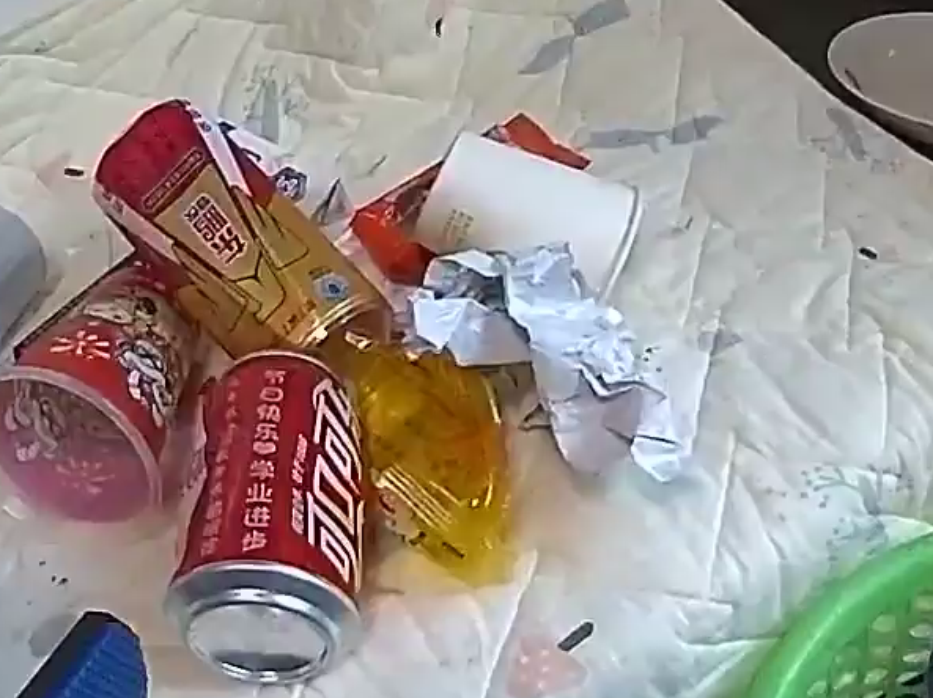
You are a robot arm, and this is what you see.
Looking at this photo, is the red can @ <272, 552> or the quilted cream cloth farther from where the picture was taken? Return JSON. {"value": "quilted cream cloth"}
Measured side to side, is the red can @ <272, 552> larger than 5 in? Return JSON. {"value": false}
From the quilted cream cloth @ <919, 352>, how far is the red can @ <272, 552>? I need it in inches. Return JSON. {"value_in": 11.0}
